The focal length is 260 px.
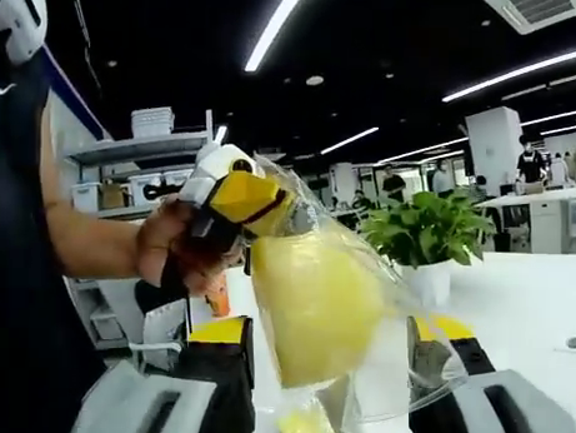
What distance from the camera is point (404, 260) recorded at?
64.8 centimetres

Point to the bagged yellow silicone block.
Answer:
(317,304)

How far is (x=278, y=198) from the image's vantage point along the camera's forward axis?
13.5cm

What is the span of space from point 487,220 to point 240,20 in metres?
2.635

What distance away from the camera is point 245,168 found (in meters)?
0.261

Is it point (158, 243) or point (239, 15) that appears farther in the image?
point (239, 15)

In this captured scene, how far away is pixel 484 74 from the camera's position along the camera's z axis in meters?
2.763

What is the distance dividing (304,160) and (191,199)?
19.918 ft

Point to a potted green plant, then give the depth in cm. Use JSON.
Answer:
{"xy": [429, 235], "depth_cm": 55.7}

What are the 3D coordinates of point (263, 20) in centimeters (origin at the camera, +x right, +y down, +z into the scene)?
(-32.6, -188.3, 204.7)

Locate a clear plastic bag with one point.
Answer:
(422, 362)

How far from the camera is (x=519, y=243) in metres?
2.651

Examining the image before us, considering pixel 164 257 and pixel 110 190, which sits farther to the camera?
pixel 110 190

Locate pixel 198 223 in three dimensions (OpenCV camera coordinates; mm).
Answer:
(-68, 6, 190)

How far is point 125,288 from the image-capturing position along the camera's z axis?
47.48 inches

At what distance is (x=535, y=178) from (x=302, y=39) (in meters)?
3.660

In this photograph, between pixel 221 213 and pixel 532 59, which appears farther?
pixel 532 59

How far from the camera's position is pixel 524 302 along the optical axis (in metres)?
0.434

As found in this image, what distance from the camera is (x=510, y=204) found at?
2.198m

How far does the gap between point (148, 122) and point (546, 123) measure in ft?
24.329
